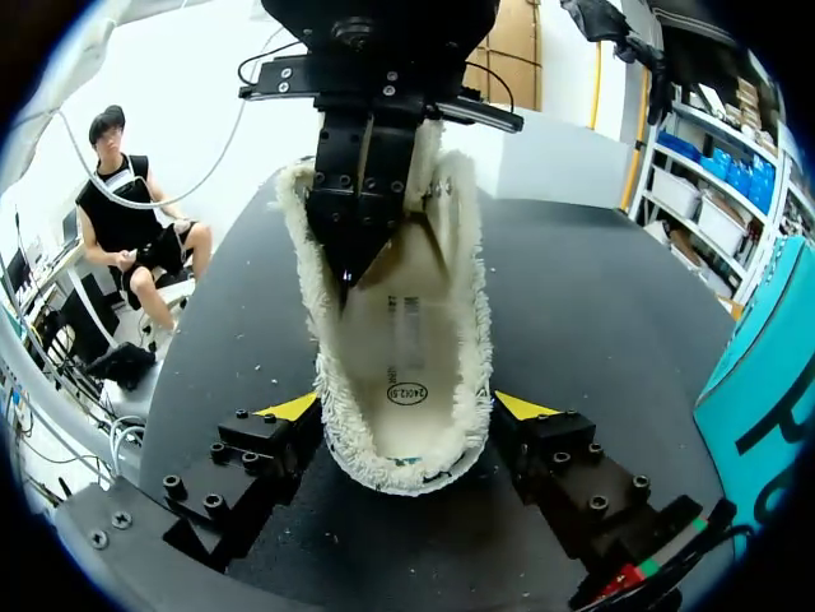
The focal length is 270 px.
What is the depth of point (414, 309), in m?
0.14
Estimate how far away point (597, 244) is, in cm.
27.5
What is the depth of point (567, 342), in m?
0.16
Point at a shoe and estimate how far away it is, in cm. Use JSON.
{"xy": [405, 351], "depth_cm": 12.8}
